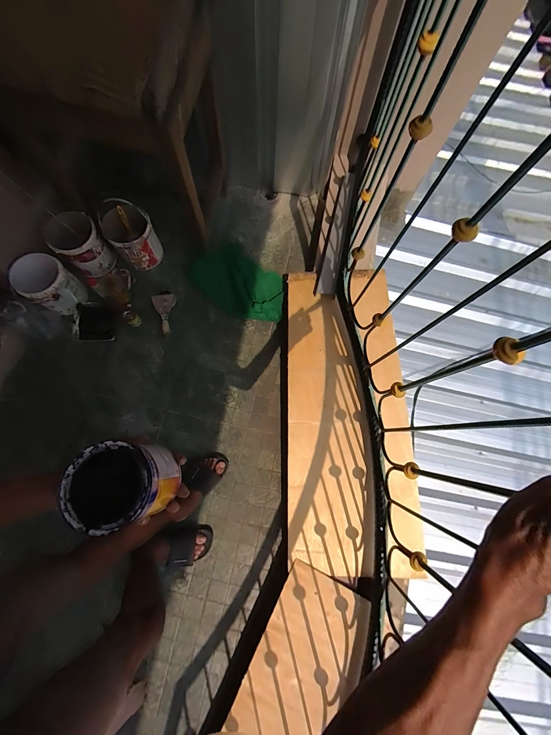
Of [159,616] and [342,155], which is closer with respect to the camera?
[159,616]

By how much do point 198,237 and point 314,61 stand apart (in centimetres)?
72.2

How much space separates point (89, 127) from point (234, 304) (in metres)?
0.712

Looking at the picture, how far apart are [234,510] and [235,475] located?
125 millimetres

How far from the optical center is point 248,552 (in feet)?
3.531

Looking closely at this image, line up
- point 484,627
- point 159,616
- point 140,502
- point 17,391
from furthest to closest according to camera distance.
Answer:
point 17,391
point 159,616
point 140,502
point 484,627

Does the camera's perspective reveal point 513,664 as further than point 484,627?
Yes

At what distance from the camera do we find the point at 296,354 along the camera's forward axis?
3.585 ft

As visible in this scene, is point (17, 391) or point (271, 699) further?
point (17, 391)

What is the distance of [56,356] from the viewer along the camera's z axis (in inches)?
47.09

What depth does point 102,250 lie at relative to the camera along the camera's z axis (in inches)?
47.35

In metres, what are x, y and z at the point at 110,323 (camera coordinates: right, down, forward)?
(-0.696, -0.184, 1.238)

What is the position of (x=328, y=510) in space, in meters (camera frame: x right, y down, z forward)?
(0.175, 0.474, 0.976)

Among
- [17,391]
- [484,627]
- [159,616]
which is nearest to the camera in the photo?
[484,627]

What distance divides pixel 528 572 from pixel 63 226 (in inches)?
61.42

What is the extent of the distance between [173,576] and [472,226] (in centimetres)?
135.0

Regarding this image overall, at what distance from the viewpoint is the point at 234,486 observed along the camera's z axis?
112.6 cm

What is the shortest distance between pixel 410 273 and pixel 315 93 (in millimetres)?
971

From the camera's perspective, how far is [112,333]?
1.226 meters

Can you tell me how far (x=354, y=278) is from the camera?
1.192 metres

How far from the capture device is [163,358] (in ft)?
4.064

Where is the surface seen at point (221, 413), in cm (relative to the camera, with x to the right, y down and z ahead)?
(-21.7, 18.5, 118.9)

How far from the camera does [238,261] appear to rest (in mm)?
1355
